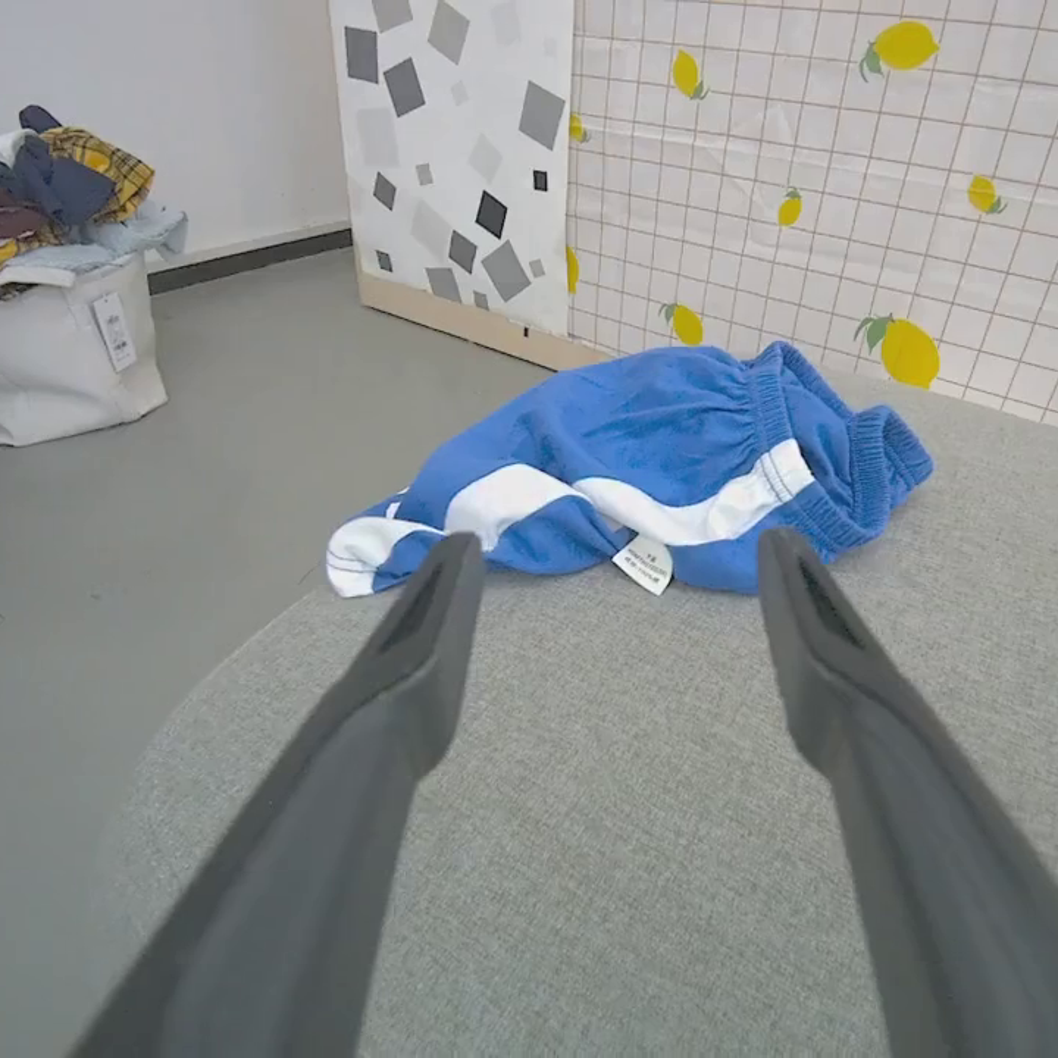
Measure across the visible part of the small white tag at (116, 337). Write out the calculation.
True span: about 10.5 cm
Endpoints: (104, 296), (125, 368)
Apparent span = sqrt((125 - 104)^2 + (368 - 296)^2) = 75 px
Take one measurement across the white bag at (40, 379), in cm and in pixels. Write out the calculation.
True span: about 21.3 cm
Endpoints: (17, 297), (56, 436)
Apparent span = sqrt((56 - 17)^2 + (436 - 297)^2) = 144 px
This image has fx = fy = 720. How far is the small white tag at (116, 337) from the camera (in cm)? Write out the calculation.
Distance = focal length * true span / apparent span = 720 * 10.5 / 75 = 100.8 cm
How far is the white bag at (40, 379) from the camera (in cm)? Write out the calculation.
Distance = focal length * true span / apparent span = 720 * 21.3 / 144 = 106.5 cm
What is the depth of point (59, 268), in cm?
95.0
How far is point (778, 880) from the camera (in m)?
0.209
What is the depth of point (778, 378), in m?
0.344
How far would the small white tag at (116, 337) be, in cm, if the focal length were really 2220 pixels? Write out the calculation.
Distance = focal length * true span / apparent span = 2220 * 10.5 / 75 = 310.8 cm
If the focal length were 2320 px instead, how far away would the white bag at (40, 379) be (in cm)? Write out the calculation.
Distance = focal length * true span / apparent span = 2320 * 21.3 / 144 = 343.2 cm
